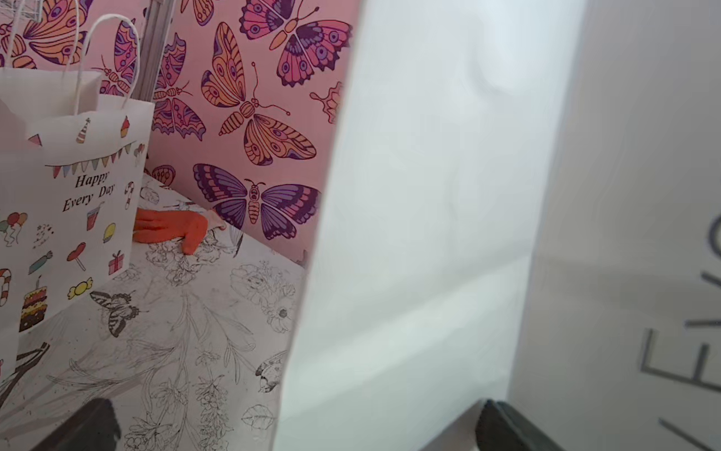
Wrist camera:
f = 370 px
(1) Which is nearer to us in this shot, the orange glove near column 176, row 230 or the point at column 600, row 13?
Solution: the point at column 600, row 13
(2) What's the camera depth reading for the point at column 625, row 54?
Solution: 0.079 metres
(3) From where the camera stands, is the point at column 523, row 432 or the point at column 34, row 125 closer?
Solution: the point at column 523, row 432
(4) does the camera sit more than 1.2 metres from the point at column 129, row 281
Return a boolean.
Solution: false
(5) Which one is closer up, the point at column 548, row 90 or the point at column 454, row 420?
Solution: the point at column 548, row 90
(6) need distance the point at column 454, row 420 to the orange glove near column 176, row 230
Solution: 0.701 metres
